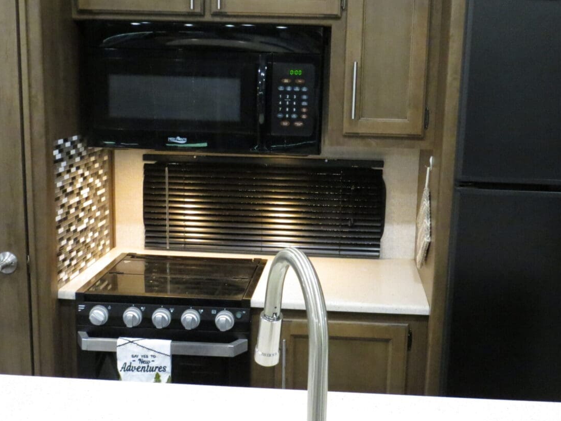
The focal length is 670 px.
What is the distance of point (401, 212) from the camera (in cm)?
282

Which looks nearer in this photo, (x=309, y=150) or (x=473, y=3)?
(x=473, y=3)

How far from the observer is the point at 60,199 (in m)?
2.40

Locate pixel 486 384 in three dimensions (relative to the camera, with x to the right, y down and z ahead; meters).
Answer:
(0.68, 0.58, 2.20)

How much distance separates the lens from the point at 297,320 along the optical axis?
2.30 meters

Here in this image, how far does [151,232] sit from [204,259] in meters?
0.31

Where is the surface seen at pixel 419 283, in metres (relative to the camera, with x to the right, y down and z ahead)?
(0.53, 0.28, 2.51)

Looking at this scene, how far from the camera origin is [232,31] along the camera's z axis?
7.82 ft

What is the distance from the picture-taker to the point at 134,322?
2.29 m

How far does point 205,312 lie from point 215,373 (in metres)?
0.23

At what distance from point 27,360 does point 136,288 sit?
0.45 metres

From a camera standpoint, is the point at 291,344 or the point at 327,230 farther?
the point at 327,230

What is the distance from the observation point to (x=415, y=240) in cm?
284

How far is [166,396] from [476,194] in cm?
118

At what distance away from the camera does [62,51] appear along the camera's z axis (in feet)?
7.73

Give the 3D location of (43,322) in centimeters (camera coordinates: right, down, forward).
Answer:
(-82, 39, 233)

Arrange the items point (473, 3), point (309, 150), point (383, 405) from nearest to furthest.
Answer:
point (383, 405), point (473, 3), point (309, 150)

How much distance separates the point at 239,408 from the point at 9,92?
140cm

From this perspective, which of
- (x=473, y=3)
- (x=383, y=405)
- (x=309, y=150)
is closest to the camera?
(x=383, y=405)

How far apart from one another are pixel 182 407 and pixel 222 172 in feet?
5.03

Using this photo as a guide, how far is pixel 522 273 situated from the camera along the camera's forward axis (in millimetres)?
2134

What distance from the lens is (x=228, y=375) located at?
2331 mm

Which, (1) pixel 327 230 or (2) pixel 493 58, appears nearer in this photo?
(2) pixel 493 58
